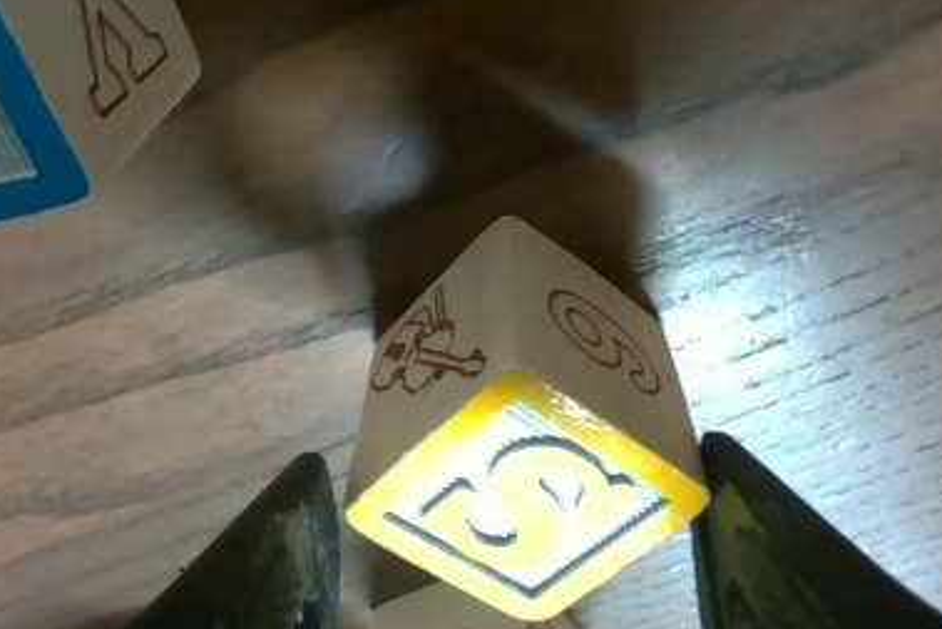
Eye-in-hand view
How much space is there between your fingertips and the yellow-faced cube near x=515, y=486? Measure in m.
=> ~0.010 metres
